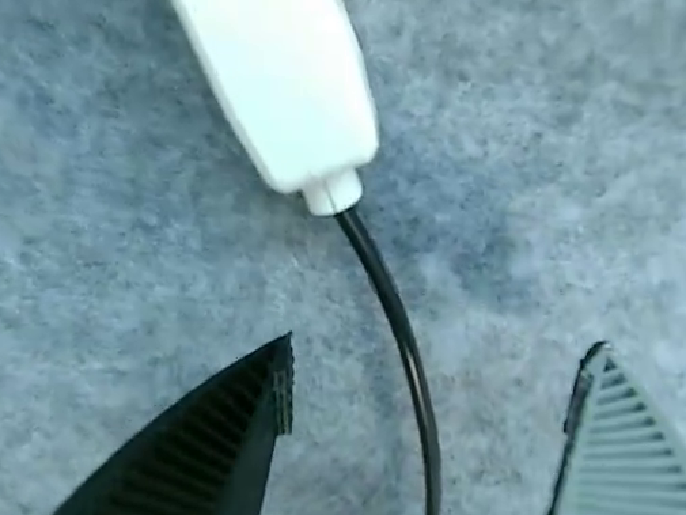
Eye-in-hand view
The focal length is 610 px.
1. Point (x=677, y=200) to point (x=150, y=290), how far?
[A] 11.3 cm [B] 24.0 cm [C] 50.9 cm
[A] 11.3 cm
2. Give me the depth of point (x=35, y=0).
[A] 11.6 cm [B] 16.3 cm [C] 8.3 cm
[A] 11.6 cm
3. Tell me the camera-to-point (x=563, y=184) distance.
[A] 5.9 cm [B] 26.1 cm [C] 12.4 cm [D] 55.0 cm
[C] 12.4 cm
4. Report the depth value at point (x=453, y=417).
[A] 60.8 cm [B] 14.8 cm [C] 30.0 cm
[B] 14.8 cm
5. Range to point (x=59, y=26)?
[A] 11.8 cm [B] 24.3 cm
[A] 11.8 cm
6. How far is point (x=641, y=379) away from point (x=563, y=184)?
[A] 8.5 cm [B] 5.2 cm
[B] 5.2 cm
